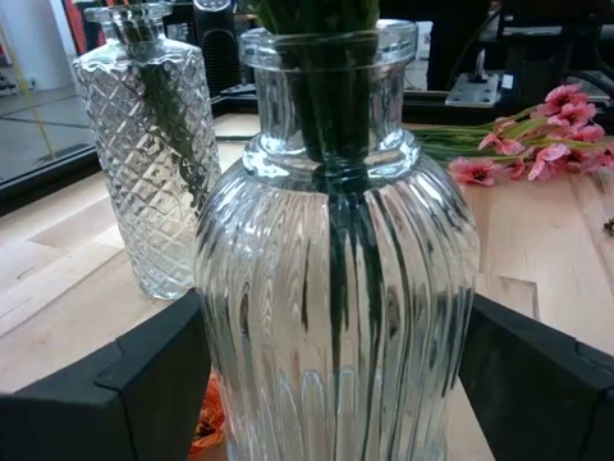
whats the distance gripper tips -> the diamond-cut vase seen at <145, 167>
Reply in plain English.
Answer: Around 11.7 cm to the diamond-cut vase seen at <145, 167>.
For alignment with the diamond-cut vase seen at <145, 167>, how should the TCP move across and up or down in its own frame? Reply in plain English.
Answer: The sideways and vertical offset from the gripper's axis to the diamond-cut vase seen at <145, 167> is 7.7 cm left and 2.1 cm up.
